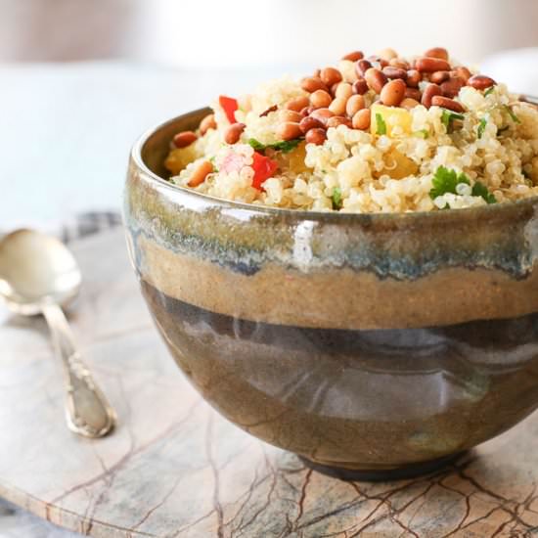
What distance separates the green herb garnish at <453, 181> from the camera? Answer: about 43.5 cm
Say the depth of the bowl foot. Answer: about 48.5 cm
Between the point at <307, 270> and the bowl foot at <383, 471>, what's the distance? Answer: about 9.0 cm
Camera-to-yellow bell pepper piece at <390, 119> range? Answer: about 45.4 cm
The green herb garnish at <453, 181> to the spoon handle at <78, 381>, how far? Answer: about 17.7 cm
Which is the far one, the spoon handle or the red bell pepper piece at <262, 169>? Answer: the spoon handle
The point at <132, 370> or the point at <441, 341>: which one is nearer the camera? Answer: the point at <441, 341>
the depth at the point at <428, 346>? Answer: about 43.2 cm
